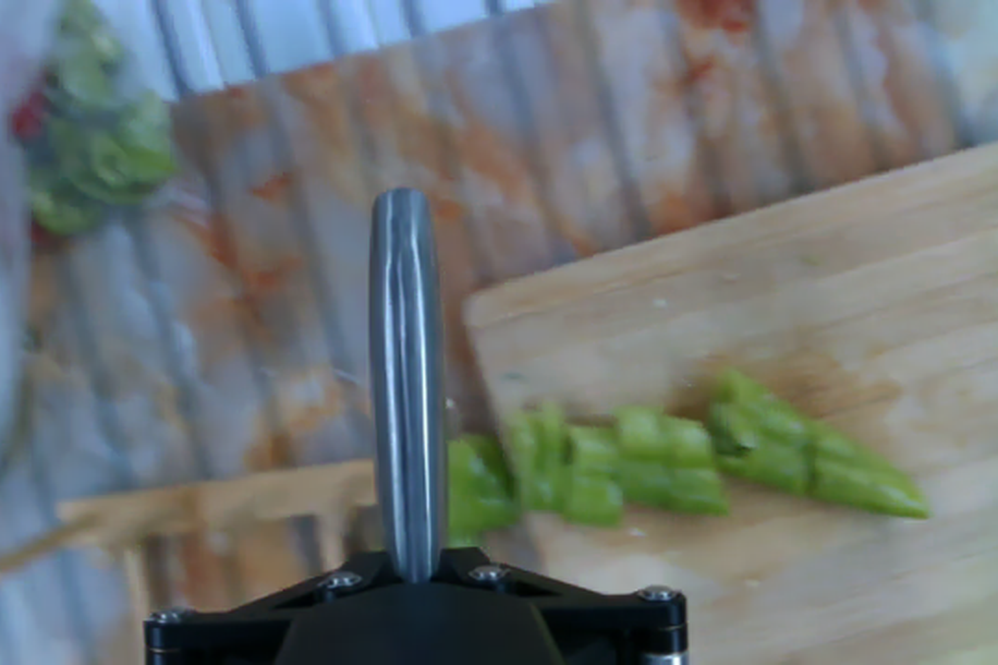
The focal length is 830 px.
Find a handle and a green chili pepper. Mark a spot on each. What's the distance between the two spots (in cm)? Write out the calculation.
Handle: at (409, 483), depth ≈ 14.7 cm
Green chili pepper: at (778, 449), depth ≈ 37.4 cm
Difference in the image plane ≈ 16.3 cm
Depth difference = 37.4 − 14.7 = 22.7 cm
Distance = √(difference in the image plane² + depth difference²) = √(16.3² + 22.7²) = 27.9 cm
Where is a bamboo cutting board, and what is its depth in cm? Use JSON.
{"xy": [832, 292], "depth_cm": 39.0}
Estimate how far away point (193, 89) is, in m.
0.422
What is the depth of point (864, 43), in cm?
40.7
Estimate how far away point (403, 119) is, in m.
0.416
